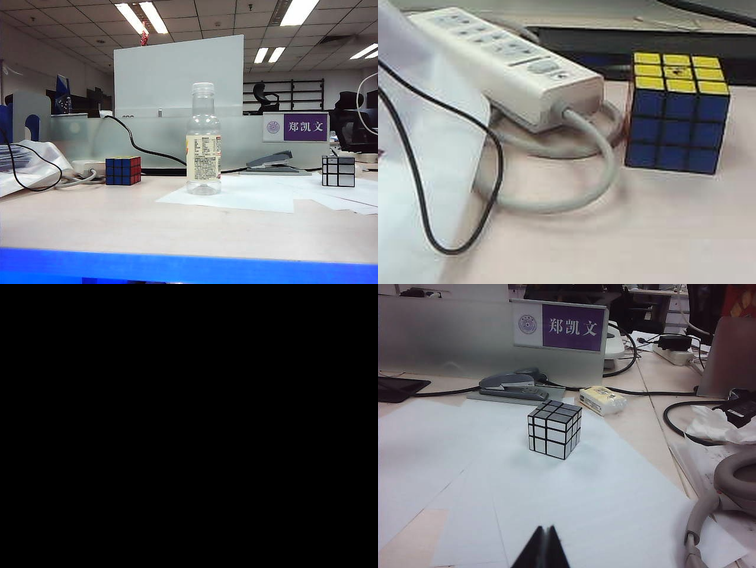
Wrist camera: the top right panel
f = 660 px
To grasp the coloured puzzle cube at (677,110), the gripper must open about 2 in.
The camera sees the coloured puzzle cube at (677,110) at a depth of 16 in.
